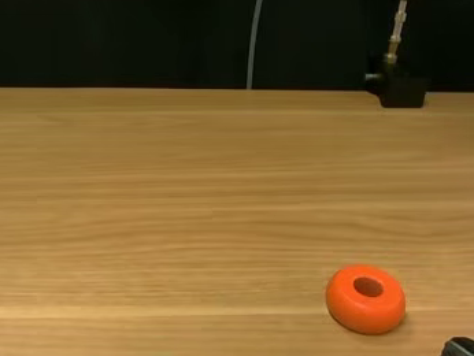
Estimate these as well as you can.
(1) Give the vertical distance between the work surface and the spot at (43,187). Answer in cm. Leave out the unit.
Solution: 0.0
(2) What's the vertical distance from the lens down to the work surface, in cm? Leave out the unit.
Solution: 22.4
